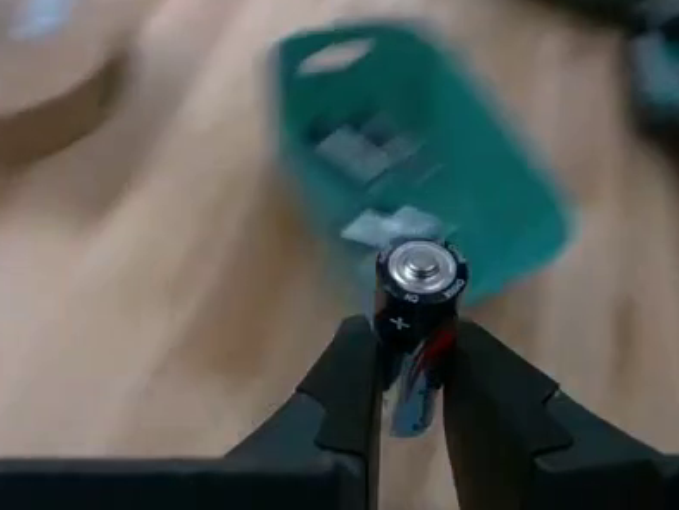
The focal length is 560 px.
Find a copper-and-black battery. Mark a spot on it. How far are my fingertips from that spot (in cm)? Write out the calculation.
Where the fingertips would meet: at (417, 347), depth: about 11.0 cm
Copper-and-black battery: at (421, 264), depth: about 8.9 cm
Forward = object depth - fingertip depth = 8.9 - 11.0 = -2.1 cm
Right of the fingertips: about -0.1 cm
Down from the fingertips: about -1.7 cm
Total distance = sqrt(forward^2 + right^2 + down^2) = sqrt((-2.1)^2 + (-0.1)^2 + (-1.7)^2) = 2.7 cm
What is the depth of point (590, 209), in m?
0.352
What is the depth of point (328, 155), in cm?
30.9
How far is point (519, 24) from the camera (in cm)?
43.4
